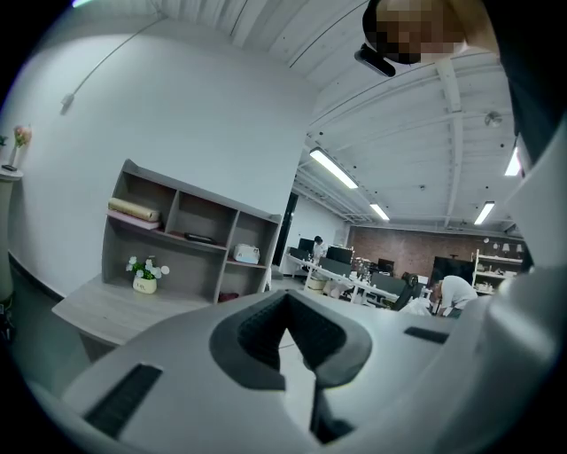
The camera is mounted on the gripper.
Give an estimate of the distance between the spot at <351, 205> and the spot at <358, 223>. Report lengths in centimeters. 145.9 cm
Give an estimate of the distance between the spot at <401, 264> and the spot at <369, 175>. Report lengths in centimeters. 324.5 cm
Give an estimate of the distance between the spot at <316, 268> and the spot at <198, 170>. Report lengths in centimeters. 268.0 cm
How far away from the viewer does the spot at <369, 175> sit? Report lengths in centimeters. 228.5 cm
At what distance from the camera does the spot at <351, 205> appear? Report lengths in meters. 3.875 m
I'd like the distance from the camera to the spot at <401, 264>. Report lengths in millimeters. 3345 mm
